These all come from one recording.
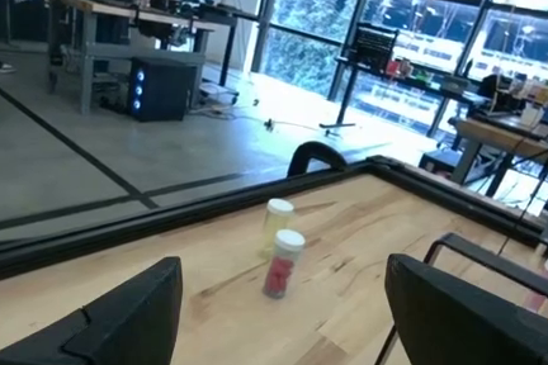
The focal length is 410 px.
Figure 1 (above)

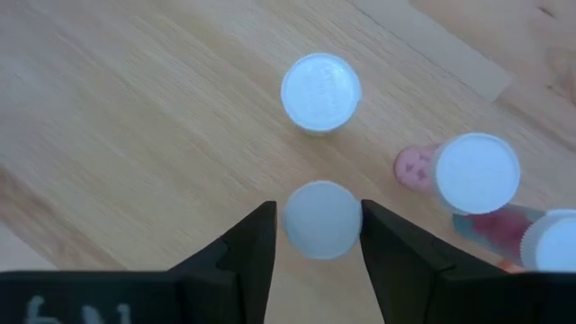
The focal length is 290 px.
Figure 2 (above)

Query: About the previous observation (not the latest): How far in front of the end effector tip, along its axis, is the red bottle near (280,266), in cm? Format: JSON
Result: {"estimate_cm": 23.7}
